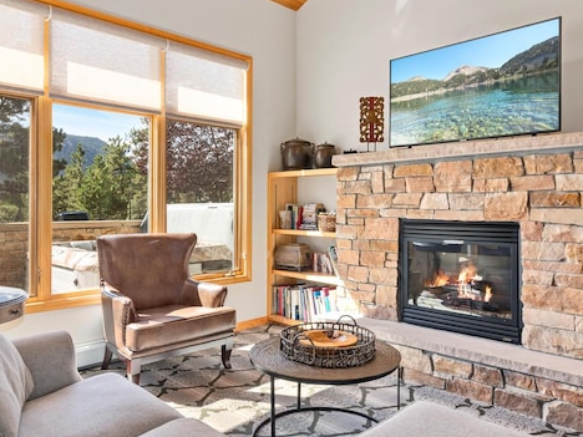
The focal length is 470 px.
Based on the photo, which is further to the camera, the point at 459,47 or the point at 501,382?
the point at 459,47

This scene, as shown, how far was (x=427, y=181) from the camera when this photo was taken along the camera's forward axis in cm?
334

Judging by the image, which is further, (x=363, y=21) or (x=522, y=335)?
(x=363, y=21)

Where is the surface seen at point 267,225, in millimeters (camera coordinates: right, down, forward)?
(-236, 71, 4630)

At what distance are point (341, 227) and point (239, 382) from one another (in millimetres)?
1472

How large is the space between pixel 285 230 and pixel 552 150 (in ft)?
7.94

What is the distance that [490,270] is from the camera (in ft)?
10.3

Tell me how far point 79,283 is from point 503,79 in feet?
10.8

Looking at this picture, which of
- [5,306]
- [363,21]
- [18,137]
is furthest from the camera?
[363,21]

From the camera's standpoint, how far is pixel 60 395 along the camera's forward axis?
181 centimetres

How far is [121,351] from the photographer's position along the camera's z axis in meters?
2.95

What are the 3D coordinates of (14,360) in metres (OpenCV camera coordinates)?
(-0.99, 0.51, 1.72)

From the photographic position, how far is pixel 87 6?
11.1ft

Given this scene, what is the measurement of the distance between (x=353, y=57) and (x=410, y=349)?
264cm

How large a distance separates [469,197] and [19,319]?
2744 mm

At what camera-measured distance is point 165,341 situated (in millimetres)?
2946

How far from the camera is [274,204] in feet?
15.4

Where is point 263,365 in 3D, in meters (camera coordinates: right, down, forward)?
(-0.12, 0.63, 2.04)

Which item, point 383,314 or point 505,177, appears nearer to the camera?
point 505,177

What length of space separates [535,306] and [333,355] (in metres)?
1.53

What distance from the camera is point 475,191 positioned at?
3096 millimetres

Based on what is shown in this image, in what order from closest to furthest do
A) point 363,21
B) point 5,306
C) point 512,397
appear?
point 5,306
point 512,397
point 363,21

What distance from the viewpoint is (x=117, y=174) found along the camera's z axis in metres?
3.71
